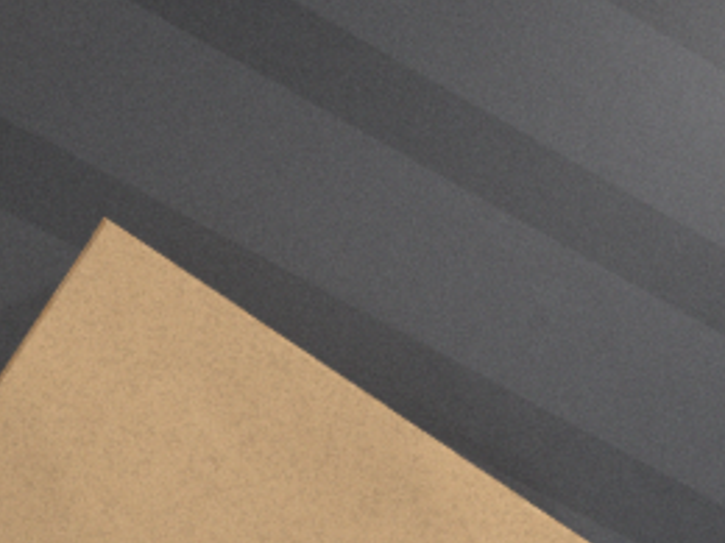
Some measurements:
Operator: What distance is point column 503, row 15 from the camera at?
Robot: 24.3cm
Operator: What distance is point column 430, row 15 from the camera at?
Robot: 24.0cm
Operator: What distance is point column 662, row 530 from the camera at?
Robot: 24.2cm
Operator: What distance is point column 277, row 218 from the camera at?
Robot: 23.1cm
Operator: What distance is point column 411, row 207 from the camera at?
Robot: 23.6cm
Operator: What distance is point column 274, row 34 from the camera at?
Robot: 23.3cm
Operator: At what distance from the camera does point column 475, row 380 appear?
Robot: 23.6cm
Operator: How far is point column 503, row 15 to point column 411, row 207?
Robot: 4.7cm
